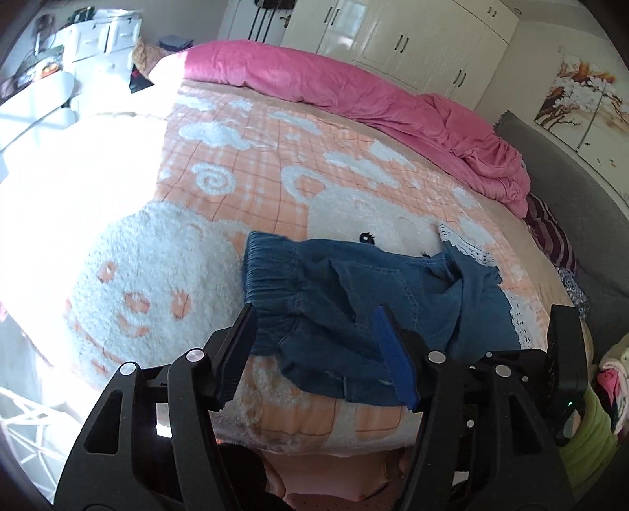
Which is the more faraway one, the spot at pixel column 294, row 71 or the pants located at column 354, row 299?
The spot at pixel column 294, row 71
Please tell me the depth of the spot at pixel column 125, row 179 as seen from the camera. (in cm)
25.1 centimeters
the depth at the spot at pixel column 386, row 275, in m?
0.265 meters
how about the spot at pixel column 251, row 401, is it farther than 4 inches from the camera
Yes
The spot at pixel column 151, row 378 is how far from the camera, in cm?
6.4 centimeters
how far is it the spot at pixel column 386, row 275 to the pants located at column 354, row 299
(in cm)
6.3 centimeters
